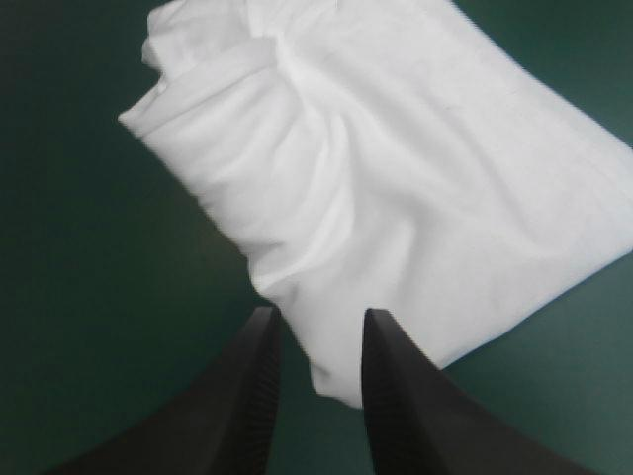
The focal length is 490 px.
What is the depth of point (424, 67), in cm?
27.0
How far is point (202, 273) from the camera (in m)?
0.279
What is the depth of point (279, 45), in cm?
29.7
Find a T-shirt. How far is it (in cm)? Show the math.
Position in the image: (396, 178)
Endpoints: (235, 244), (502, 50)
Apparent size = √((502 - 235)² + (244 - 50)²) = 330 px
True size ≈ 17.7 cm
Distance = focal length × true size / apparent size = 490 × 17.7 / 330 = 26.3 cm
